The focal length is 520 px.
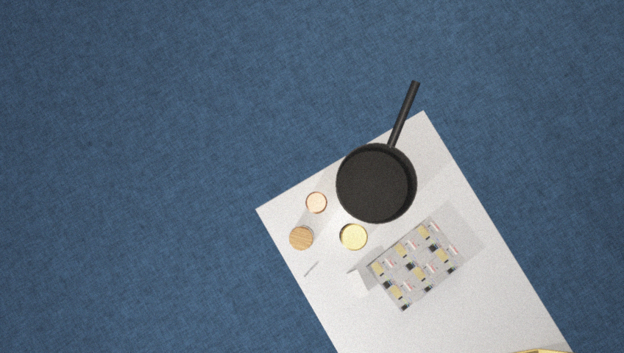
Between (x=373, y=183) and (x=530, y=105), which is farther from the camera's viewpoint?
(x=530, y=105)

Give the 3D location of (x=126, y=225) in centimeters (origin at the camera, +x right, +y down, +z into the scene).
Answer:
(-81.7, 21.5, 229.6)

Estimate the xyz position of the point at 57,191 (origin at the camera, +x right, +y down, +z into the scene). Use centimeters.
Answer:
(-113.0, 6.7, 231.4)

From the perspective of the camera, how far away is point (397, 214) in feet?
4.335

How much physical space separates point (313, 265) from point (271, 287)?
3.083 feet

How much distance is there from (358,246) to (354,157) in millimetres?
258

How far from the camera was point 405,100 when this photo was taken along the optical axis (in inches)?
50.13

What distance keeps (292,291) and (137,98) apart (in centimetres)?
110.1

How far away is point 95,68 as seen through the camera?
7.729 feet

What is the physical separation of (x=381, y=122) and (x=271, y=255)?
0.758 metres

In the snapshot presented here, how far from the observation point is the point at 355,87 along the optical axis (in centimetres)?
232.6

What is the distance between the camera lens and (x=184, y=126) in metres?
2.326

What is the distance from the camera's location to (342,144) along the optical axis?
2306 millimetres

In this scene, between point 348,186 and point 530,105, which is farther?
point 530,105

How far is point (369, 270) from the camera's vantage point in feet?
4.419

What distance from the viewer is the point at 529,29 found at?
7.648 feet

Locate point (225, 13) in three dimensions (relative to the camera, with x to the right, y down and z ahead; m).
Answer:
(-0.392, -0.738, 2.365)

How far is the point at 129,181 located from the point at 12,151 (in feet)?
1.793

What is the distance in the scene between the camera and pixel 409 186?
1359 millimetres

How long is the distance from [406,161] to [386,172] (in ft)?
0.315
